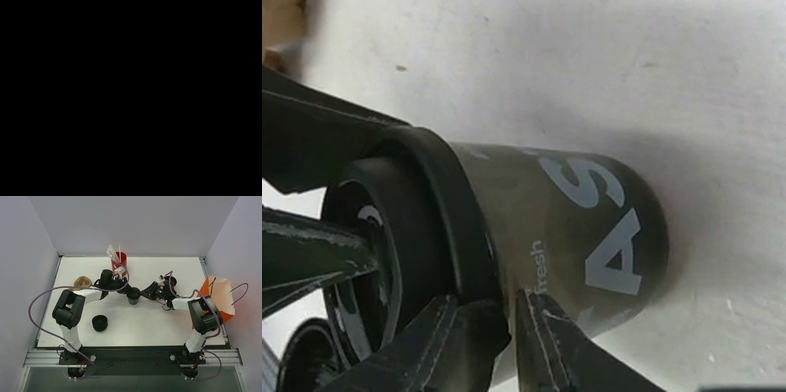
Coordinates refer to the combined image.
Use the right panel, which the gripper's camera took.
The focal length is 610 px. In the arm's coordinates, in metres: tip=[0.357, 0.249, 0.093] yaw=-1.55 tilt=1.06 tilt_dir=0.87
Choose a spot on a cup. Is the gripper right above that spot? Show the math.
Cup: pixel (598, 239)
Going straight down, the gripper lands at: (486, 281)
Offset right in the picture ≈ -0.007 m (measured parallel to the ground, though from here the point appears right of the landing spot)
Offset up in the picture ≈ 0.000 m
Picture right, in the arm's axes = (cos(yaw), sin(yaw)) = (cos(-1.55), sin(-1.55)) = (0.021, -1.000)
Picture up, in the arm's axes = (-sin(yaw), cos(yaw)) = (1.000, 0.021)
Move = offset right * picture right + offset up * picture up = -0.007 * (0.021, -1.000) + 0.000 * (1.000, 0.021) = (0.000, 0.007) m
New position = tip + move = (0.357, 0.249) + (0.000, 0.007) = (0.357, 0.256) m
Length of the move = sqrt(0.000^2 + 0.007^2) = 0.007 m
Lined up (within 0.02 m)? 0.007 < 0.02, so yes
